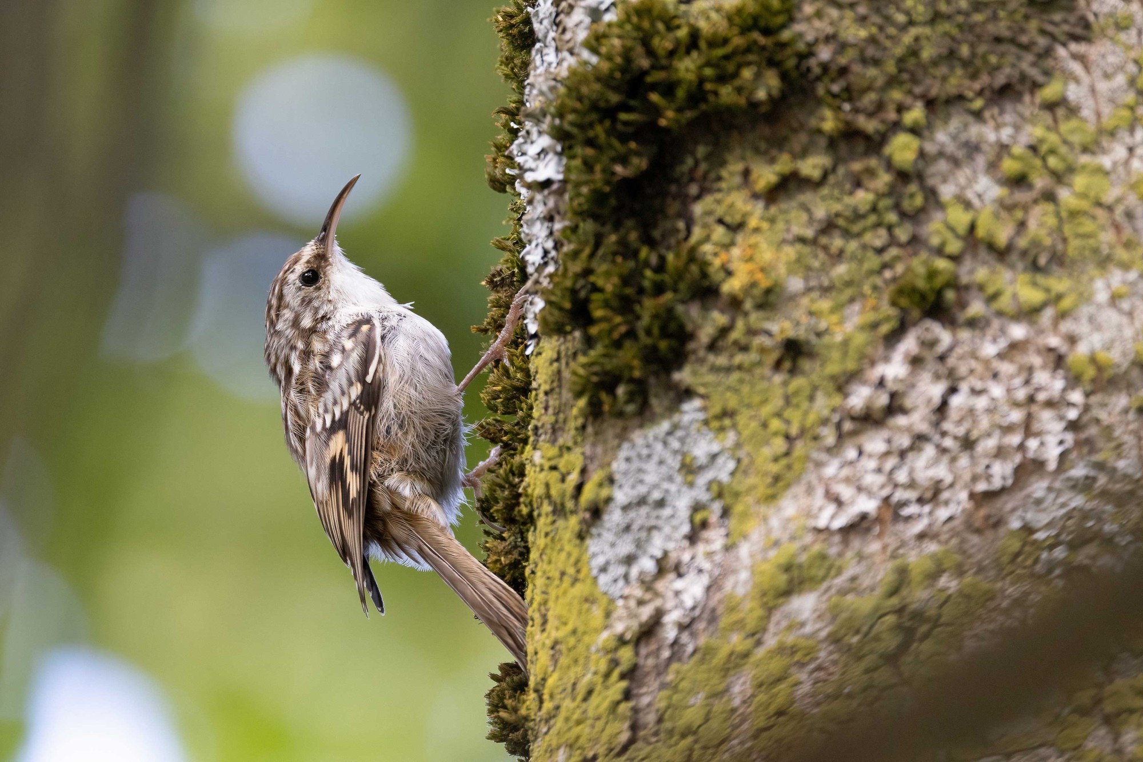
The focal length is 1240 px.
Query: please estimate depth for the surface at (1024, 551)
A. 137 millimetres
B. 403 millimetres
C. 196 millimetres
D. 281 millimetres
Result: A.
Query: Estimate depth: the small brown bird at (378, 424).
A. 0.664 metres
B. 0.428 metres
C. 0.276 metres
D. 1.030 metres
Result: C.
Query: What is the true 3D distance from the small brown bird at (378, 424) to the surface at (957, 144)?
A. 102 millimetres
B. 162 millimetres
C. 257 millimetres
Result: B.
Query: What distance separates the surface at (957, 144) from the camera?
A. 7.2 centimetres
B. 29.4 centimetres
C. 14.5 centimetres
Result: C.
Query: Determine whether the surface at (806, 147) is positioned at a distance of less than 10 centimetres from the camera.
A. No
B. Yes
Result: A.
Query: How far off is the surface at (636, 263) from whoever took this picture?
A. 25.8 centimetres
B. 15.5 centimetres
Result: B.
